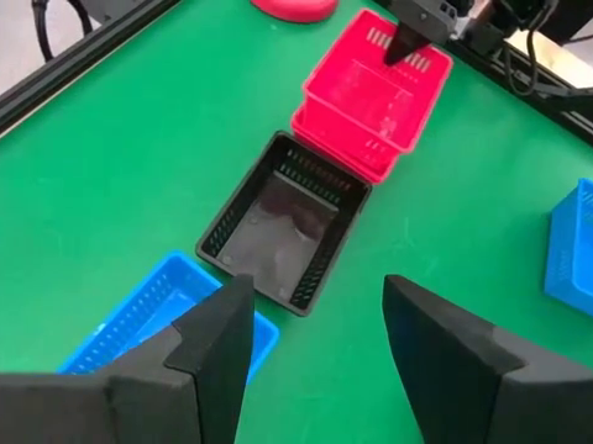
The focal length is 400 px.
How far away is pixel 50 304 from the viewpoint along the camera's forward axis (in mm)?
340

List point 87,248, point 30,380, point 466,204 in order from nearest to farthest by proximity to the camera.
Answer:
point 30,380
point 87,248
point 466,204

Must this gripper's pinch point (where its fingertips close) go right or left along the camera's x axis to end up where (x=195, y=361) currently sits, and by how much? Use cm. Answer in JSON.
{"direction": "left", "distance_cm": 2.2}

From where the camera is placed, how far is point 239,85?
48.1cm

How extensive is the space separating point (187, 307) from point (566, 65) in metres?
0.686

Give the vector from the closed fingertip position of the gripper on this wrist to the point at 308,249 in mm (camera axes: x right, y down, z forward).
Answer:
(5, 9, 304)

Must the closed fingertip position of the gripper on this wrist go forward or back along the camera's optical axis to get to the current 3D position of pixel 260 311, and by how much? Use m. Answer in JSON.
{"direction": "forward", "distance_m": 0.275}

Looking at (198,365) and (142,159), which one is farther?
(142,159)

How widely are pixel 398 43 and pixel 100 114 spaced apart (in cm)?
32.5

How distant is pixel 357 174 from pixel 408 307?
1.070ft

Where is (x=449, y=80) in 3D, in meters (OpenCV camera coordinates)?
(0.217, -0.202, 0.577)

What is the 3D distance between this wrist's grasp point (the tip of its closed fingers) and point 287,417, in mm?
288

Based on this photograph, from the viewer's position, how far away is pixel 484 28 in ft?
1.859

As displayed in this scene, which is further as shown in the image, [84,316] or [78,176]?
[78,176]

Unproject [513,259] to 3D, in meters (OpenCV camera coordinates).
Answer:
(0.258, 0.045, 0.483)

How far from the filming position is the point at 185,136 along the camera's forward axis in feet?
1.434

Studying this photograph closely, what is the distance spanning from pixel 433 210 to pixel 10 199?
1.467 ft

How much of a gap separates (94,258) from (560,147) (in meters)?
0.621

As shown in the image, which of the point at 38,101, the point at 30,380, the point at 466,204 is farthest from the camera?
the point at 466,204

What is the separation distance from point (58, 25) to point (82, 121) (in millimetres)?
1235

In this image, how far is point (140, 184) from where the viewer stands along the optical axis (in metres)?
0.402

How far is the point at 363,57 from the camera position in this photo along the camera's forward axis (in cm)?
48.0

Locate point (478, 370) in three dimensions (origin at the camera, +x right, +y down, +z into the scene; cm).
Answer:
(2.8, 2.3, 6.3)

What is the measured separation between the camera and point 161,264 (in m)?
0.316

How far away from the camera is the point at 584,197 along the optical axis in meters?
0.494

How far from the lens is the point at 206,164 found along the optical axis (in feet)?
1.411

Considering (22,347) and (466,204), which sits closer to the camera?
(22,347)
